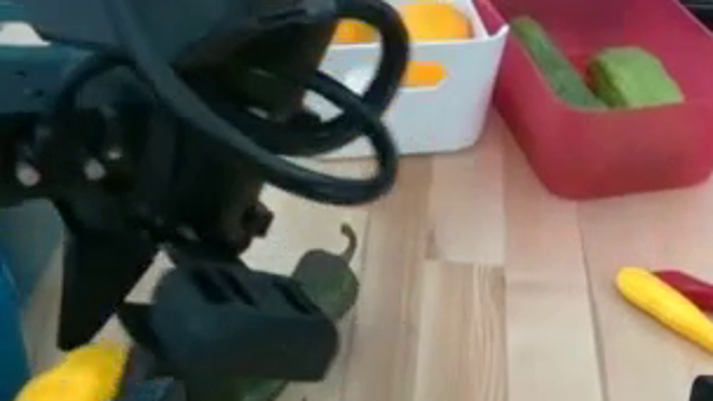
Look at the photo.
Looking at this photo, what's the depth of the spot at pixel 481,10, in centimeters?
51.8
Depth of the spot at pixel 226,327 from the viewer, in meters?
0.217
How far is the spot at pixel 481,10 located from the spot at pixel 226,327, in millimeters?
362
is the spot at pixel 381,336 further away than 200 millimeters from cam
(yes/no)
yes
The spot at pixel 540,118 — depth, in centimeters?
45.3
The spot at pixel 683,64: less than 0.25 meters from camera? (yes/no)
no
